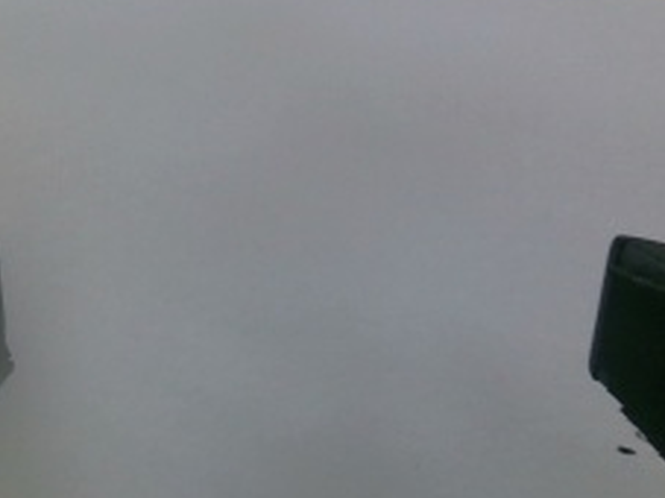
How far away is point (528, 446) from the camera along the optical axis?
0.529ft

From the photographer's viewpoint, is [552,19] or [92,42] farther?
[552,19]

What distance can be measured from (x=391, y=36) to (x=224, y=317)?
0.664 ft

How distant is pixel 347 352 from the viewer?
0.177 metres

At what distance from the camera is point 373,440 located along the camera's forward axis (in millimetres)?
159

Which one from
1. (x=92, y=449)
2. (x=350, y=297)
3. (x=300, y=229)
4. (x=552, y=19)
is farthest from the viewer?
(x=552, y=19)

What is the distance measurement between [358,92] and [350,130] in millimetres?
32

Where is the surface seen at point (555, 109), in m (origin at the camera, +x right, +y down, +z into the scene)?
(0.091, -0.058, 0.278)

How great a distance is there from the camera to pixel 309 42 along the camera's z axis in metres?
0.319

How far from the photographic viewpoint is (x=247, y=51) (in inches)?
12.19

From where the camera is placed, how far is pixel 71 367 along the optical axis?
16.7cm

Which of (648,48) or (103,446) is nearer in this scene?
(103,446)

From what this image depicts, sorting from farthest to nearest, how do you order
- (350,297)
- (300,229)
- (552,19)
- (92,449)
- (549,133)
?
(552,19)
(549,133)
(300,229)
(350,297)
(92,449)

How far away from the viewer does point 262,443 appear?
15.6 centimetres

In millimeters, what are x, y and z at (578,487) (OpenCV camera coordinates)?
(54, 53, 155)

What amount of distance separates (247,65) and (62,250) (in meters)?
0.142

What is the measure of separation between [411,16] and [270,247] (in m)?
0.198

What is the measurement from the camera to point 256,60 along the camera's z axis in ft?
0.994

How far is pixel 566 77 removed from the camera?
0.301 meters

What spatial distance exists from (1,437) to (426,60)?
9.70 inches

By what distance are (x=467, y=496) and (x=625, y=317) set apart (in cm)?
7.3

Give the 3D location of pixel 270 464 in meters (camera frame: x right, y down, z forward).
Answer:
(-0.015, 0.051, 0.152)
